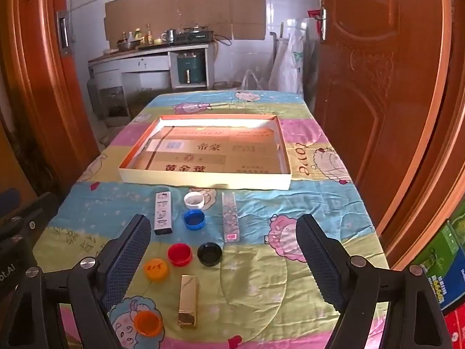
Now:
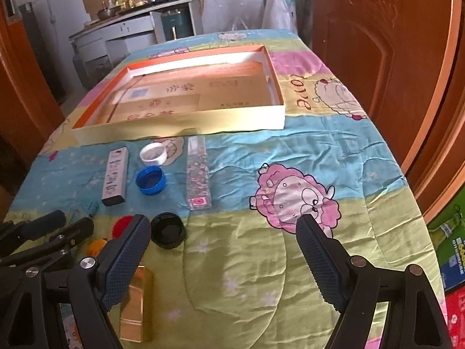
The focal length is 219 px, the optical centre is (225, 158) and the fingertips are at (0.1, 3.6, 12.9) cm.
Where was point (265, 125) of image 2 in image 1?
[275, 186]
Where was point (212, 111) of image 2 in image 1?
[238, 174]
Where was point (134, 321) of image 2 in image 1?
[189, 311]
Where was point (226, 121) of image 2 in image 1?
[247, 182]
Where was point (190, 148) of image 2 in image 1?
[223, 200]
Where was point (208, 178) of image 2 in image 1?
[238, 221]
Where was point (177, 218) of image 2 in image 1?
[217, 246]
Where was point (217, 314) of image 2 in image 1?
[243, 307]
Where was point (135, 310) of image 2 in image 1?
[190, 304]
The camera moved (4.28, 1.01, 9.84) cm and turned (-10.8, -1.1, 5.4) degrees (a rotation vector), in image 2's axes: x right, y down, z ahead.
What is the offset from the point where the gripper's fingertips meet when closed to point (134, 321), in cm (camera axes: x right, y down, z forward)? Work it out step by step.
Same point in image 1: (189, 311)
Lens distortion: too large to triangulate
Depth ~ 11.0 cm
Right of the camera ~ -6.3 cm
Down from the camera ~ 11.2 cm
Offset = (right, down, depth) - fingertips = (-6.3, 11.2, 11.0) - (0.1, 3.6, 12.9) = (-6.4, 7.6, -1.9) cm
Between the fingers? no
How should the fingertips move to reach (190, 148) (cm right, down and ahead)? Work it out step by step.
Same point in image 1: (223, 200)
Lens distortion: small
With the camera's turn undone = (223, 200) rotated by (10.8, 1.1, -5.4) degrees = (229, 158)
Disparity in x = 229 - 190 = 39 px
Pixels from centre = 229 - 225 = 4 px
Depth = (focal length * move right - pixels from centre * move ahead) / disparity = (219 * 4.28 - 4 * 9.84) / 39 = (937.32 - 39.36) / 39 = 897.96 / 39 = 23.0 cm
Right of the camera = (x - centre x) * depth / focal length = (190 - 225) * 23.0 / 219 = -3.7 cm
Down from the camera = (y - centre y) * depth / focal length = (148 - 158) * 23.0 / 219 = -1.1 cm
Offset = (right, down, depth) - fingertips = (-3.7, -1.1, 23.0) - (0.1, 3.6, 12.9) = (-3.8, -4.7, 10.1) cm
Between the fingers? no
